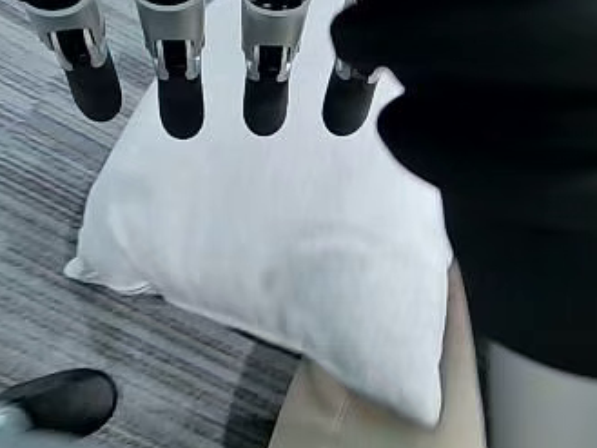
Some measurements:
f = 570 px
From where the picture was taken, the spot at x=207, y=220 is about 18.2 in away.
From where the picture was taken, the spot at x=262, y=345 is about 24.1 in away.
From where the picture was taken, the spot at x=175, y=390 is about 22.3 in away.
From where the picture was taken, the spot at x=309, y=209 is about 16.3 in away.
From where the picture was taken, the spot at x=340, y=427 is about 15.4 in away.
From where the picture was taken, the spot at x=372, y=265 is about 14.9 in away.
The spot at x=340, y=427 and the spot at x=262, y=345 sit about 9.2 in from each other.
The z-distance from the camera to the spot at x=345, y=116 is 7.7 in.
